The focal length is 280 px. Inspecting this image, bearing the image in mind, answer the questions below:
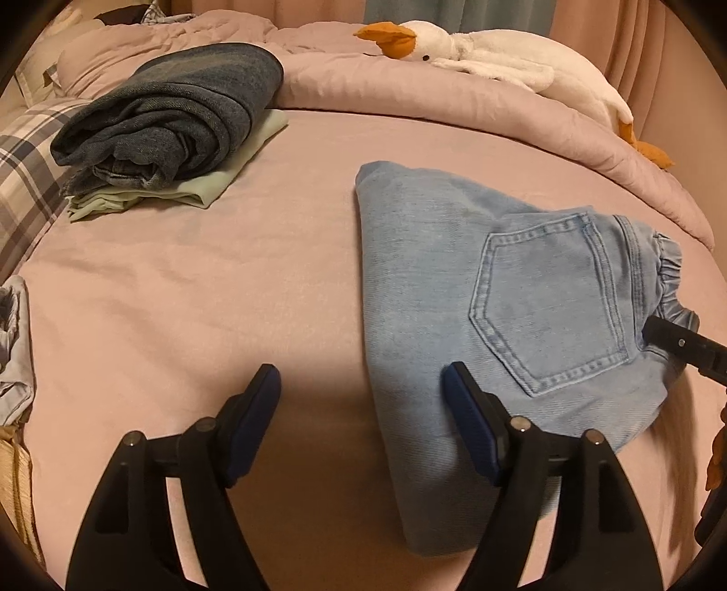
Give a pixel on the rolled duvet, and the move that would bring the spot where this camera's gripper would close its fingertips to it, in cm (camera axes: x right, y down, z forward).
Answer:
(432, 113), offset (8.7, -25.1, 14.0)

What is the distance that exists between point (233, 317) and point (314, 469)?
8.3 centimetres

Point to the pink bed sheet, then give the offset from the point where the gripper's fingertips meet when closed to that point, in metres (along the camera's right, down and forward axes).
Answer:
(204, 296), offset (-0.084, -0.035, 0.005)

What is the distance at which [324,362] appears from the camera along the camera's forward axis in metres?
0.12

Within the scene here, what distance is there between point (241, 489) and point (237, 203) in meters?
0.18

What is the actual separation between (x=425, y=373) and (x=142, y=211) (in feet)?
0.79

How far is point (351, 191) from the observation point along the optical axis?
0.622 ft

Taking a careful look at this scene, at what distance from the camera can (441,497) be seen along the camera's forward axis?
0.08 metres

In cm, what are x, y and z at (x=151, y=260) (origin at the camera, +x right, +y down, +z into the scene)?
(-13.7, -2.3, 14.6)

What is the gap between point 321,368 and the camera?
0.12 m

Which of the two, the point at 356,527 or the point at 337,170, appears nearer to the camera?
the point at 356,527

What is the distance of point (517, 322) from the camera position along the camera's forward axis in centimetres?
11.6

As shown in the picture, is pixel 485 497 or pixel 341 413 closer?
pixel 485 497

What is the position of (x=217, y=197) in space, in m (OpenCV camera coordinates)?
(-0.108, -0.075, 0.184)

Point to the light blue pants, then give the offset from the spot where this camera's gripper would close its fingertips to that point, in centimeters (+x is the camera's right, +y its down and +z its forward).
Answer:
[454, 282], offset (4.5, -4.1, -0.6)

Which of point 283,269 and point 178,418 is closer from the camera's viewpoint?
point 178,418

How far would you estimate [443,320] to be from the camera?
0.382 ft

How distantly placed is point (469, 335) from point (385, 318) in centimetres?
3.8

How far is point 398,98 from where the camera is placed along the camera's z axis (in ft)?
0.86

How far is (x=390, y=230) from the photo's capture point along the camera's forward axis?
0.13 meters
